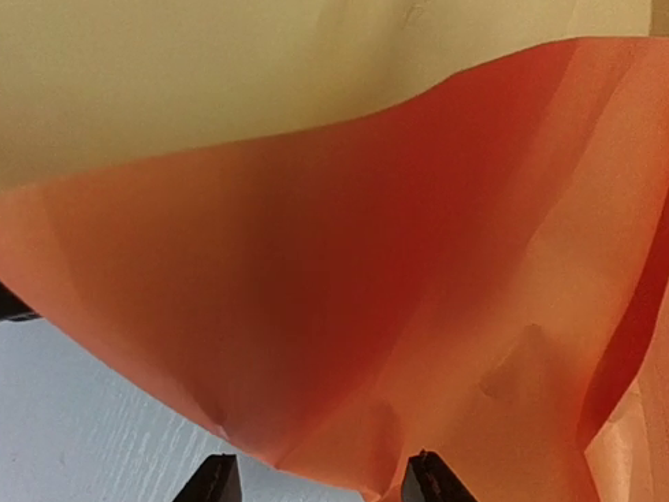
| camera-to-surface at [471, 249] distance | 15 centimetres. |
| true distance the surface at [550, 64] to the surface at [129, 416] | 20 centimetres. |
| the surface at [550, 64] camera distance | 16 centimetres. |
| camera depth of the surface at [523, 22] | 16 centimetres. |
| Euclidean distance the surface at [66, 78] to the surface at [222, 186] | 9 centimetres. |
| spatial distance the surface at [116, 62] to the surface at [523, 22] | 16 centimetres. |
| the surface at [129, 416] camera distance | 15 centimetres. |
